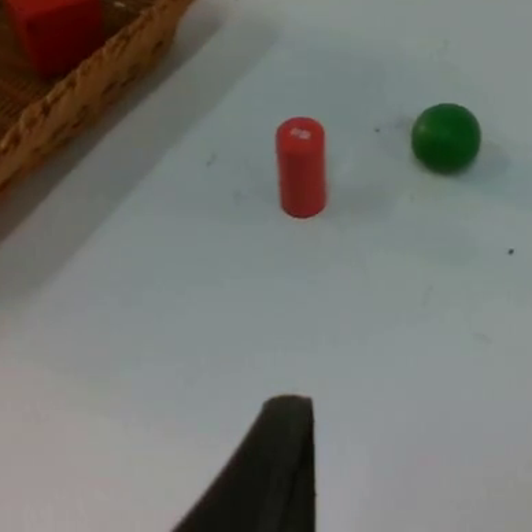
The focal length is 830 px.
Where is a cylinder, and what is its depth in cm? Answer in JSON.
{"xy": [302, 169], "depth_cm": 47.8}
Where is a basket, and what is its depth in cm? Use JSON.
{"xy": [117, 45], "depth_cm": 52.9}
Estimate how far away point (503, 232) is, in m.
0.50
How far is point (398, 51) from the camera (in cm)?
61.9
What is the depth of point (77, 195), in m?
0.53
